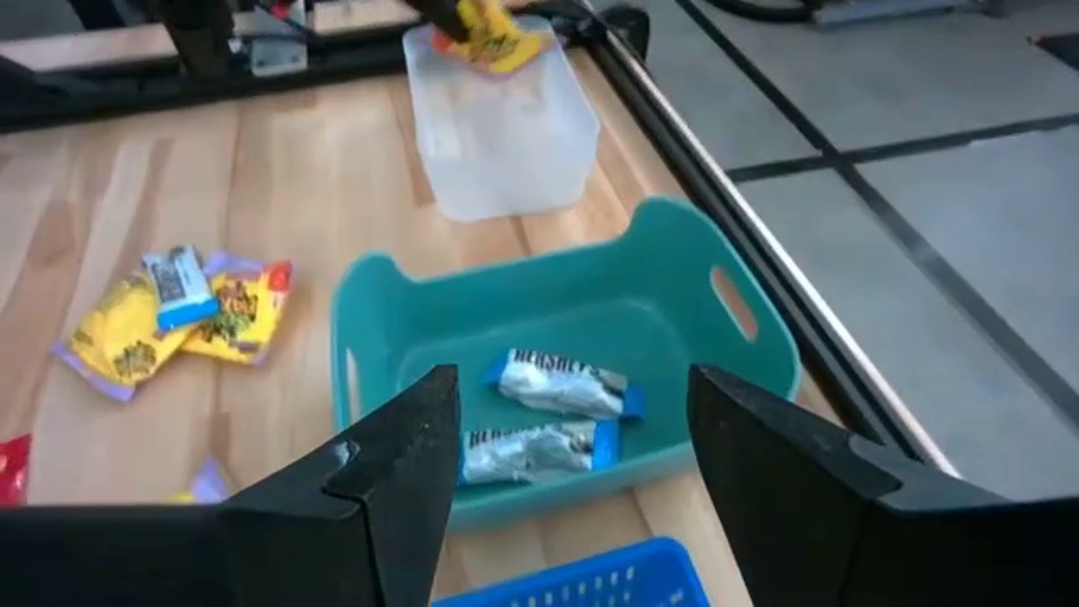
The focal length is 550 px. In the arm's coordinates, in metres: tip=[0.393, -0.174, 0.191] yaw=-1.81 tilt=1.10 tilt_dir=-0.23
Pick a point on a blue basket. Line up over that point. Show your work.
Blue basket: at (643, 574)
Where the gripper would land: (567, 589)
Offset right in the picture ≈ 0.032 m
Offset up in the picture ≈ 0.011 m
Picture right, in the arm's axes = (cos(yaw), sin(yaw)) = (cos(-1.81), sin(-1.81)) = (-0.237, -0.972)
Picture up, in the arm's axes = (-sin(yaw), cos(yaw)) = (0.972, -0.237)
Move = offset right × picture right + offset up × picture up = 0.032 × (-0.237, -0.972) + 0.011 × (0.972, -0.237) = (0.003, -0.034) m
Target = tip + move = (0.393, -0.174) + (0.003, -0.034) = (0.396, -0.208) m
Length of the move = √(0.003² + (-0.034)²) = 0.034 m
Lined up already (within 0.02 m)? 0.034 ≥ 0.02, so no
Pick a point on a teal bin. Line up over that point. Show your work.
Teal bin: at (612, 304)
Where the gripper would land: (567, 589)
Offset right in the picture ≈ 0.036 m
Offset up in the picture ≈ 0.179 m
Picture right, in the arm's axes = (cos(yaw), sin(yaw)) = (cos(-1.81), sin(-1.81)) = (-0.237, -0.972)
Picture up, in the arm's axes = (-sin(yaw), cos(yaw)) = (0.972, -0.237)
Move = offset right × picture right + offset up × picture up = 0.036 × (-0.237, -0.972) + 0.179 × (0.972, -0.237) = (0.165, -0.077) m
Target = tip + move = (0.393, -0.174) + (0.165, -0.077) = (0.558, -0.251) m
Length of the move = √(0.165² + (-0.077)²) = 0.182 m
Lined up already (within 0.02 m)? 0.182 ≥ 0.02, so no
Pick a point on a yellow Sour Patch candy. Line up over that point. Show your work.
Yellow Sour Patch candy: at (499, 48)
Where the gripper would land: (567, 589)
Offset right in the picture ≈ -0.040 m
Offset up in the picture ≈ 0.335 m
Picture right, in the arm's axes = (cos(yaw), sin(yaw)) = (cos(-1.81), sin(-1.81)) = (-0.237, -0.972)
Picture up, in the arm's axes = (-sin(yaw), cos(yaw)) = (0.972, -0.237)
Move = offset right × picture right + offset up × picture up = -0.040 × (-0.237, -0.972) + 0.335 × (0.972, -0.237) = (0.335, -0.041) m
Target = tip + move = (0.393, -0.174) + (0.335, -0.041) = (0.728, -0.215) m
Length of the move = √(0.335² + (-0.041)²) = 0.337 m
Lined up already (within 0.02 m)? 0.337 ≥ 0.02, so no
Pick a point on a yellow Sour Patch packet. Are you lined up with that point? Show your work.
Yellow Sour Patch packet: at (248, 284)
Where the gripper would land: (567, 589)
Offset right in the picture ≈ -0.199 m
Offset up in the picture ≈ 0.185 m
Picture right, in the arm's axes = (cos(yaw), sin(yaw)) = (cos(-1.81), sin(-1.81)) = (-0.237, -0.972)
Picture up, in the arm's axes = (-sin(yaw), cos(yaw)) = (0.972, -0.237)
Move = offset right × picture right + offset up × picture up = -0.199 × (-0.237, -0.972) + 0.185 × (0.972, -0.237) = (0.227, 0.150) m
Target = tip + move = (0.393, -0.174) + (0.227, 0.150) = (0.620, -0.024) m
Length of the move = √(0.227² + 0.150²) = 0.272 m
Lined up (within 0.02 m)? 0.272 ≥ 0.02, so no
